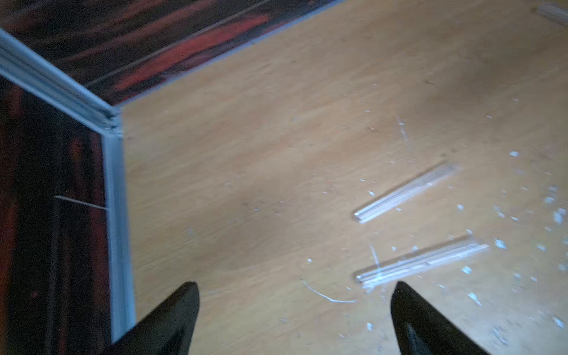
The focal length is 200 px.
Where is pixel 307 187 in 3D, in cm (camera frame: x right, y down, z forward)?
(2.4, 1.0, 29.2)

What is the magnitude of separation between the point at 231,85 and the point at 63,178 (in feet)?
1.052

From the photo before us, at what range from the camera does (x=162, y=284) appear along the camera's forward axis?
11.07 inches

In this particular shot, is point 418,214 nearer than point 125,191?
Yes

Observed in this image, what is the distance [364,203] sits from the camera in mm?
273

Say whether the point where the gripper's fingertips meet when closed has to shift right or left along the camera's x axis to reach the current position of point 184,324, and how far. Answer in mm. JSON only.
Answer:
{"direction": "left", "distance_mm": 43}

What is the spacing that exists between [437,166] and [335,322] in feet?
0.761

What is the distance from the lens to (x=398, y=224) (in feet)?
0.845

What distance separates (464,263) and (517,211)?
92mm

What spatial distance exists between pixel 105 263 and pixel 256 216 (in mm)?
283

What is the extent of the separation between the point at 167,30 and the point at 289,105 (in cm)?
24.3

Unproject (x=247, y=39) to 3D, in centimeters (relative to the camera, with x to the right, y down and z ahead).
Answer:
(-9.0, -27.2, 41.3)

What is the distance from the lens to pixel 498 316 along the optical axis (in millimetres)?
215

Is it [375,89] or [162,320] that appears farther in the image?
[375,89]

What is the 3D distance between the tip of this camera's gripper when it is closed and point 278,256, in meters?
0.179

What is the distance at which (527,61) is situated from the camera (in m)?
0.301

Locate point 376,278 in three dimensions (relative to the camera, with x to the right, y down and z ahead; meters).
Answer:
(0.104, 0.113, 0.242)

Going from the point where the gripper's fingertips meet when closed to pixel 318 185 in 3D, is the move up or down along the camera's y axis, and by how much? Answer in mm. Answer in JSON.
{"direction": "up", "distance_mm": 42}

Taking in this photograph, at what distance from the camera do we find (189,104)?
15.22 inches

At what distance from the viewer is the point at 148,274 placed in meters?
0.290

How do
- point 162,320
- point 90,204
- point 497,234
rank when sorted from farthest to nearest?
point 90,204
point 497,234
point 162,320

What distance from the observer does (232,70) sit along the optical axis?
0.397m

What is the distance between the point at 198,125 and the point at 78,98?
0.234 m

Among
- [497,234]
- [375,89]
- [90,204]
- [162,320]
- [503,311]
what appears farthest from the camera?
[90,204]

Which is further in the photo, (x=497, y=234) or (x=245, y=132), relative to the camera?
(x=245, y=132)

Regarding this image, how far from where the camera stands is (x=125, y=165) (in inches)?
14.35

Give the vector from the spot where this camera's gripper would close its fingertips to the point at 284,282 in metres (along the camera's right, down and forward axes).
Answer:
(-0.008, 0.074, 0.161)
